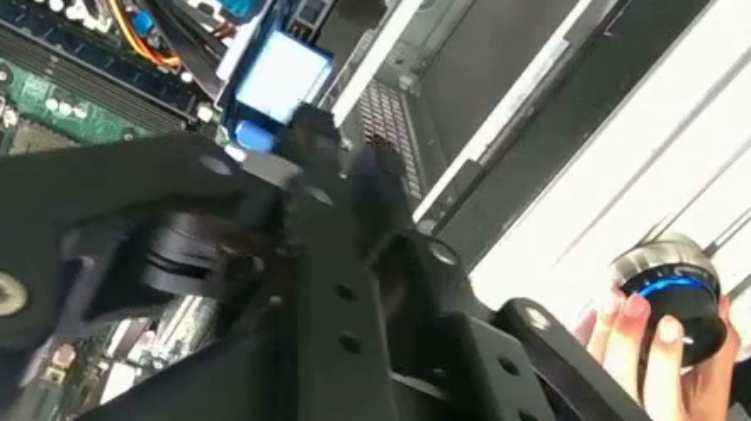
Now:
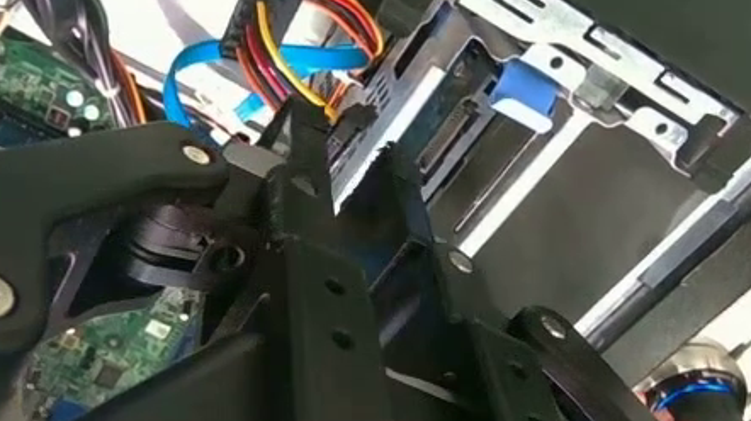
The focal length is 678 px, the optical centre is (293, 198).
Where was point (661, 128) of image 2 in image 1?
out of view
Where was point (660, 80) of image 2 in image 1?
out of view
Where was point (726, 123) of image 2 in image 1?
out of view
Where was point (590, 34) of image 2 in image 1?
out of view
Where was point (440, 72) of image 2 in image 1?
out of view
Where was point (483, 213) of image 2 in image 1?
out of view
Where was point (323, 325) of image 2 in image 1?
on the gripper
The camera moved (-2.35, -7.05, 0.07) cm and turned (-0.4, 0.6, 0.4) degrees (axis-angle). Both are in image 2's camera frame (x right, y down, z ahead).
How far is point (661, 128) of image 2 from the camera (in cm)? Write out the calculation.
Match in image 1: out of view, so can't triangulate
Depth ≈ 17.6 cm
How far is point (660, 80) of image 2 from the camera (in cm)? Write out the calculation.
Match in image 1: out of view, so can't triangulate
Depth ≈ 15.9 cm
